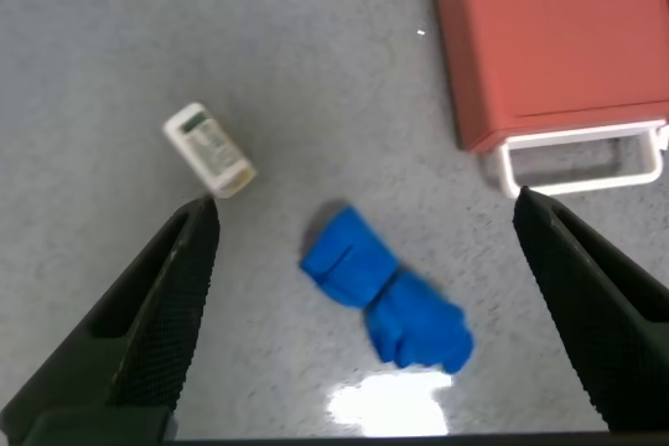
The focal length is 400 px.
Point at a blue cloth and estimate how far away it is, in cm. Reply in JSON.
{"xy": [420, 335], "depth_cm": 33.7}
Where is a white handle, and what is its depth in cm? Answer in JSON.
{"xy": [654, 130], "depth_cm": 37.1}
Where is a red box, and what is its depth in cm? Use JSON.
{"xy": [563, 63], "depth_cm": 34.7}
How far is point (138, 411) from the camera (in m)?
0.06
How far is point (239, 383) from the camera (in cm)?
37.5
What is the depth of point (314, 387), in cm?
37.7
